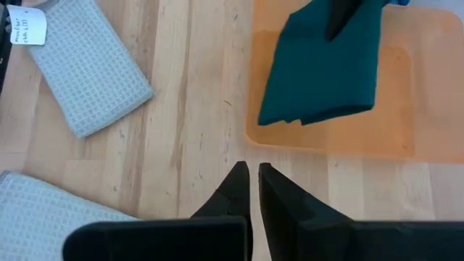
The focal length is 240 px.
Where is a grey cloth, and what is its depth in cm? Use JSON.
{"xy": [100, 87], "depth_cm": 27.9}
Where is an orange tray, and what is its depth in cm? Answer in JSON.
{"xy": [411, 127], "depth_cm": 31.5}
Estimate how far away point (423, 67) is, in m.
0.330
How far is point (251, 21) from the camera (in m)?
0.331
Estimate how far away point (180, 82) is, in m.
0.308
